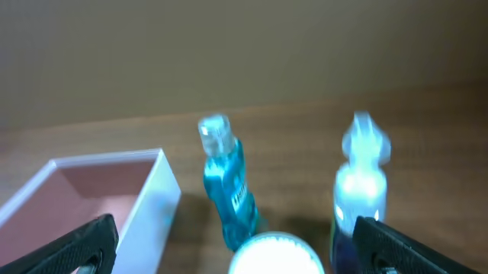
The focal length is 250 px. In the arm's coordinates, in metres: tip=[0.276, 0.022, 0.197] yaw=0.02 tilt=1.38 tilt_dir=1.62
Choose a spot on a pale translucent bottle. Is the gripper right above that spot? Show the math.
Pale translucent bottle: pixel (360, 187)
Where the gripper would land: below the picture
Gap right in the picture ≈ 0.083 m
Gap up in the picture ≈ 0.081 m
Picture right, in the arm's axes = (cos(yaw), sin(yaw)) = (cos(0.02), sin(0.02)) = (1.000, 0.020)
Picture up, in the arm's axes = (-sin(yaw), cos(yaw)) = (-0.020, 1.000)
Move = gap right * picture right + gap up * picture up = 0.083 * (1.000, 0.020) + 0.081 * (-0.020, 1.000) = (0.081, 0.083) m
Goal = tip + move = (0.276, 0.022) + (0.081, 0.083) = (0.357, 0.105) m
Distance to move = sqrt(0.081^2 + 0.083^2) = 0.116 m
Lined up (within 0.02 m)? 0.116 >= 0.02, so no
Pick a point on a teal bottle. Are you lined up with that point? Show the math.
Teal bottle: pixel (231, 196)
Where the gripper would land: below the picture
Gap right in the picture ≈ -0.031 m
Gap up in the picture ≈ 0.117 m
Picture right, in the arm's axes = (cos(yaw), sin(yaw)) = (cos(0.02), sin(0.02)) = (1.000, 0.020)
Picture up, in the arm's axes = (-sin(yaw), cos(yaw)) = (-0.020, 1.000)
Move = gap right * picture right + gap up * picture up = -0.031 * (1.000, 0.020) + 0.117 * (-0.020, 1.000) = (-0.033, 0.116) m
Goal = tip + move = (0.276, 0.022) + (-0.033, 0.116) = (0.243, 0.138) m
Distance to move = sqrt((-0.033)^2 + 0.116^2) = 0.121 m
Lined up (within 0.02 m)? 0.121 >= 0.02, so no
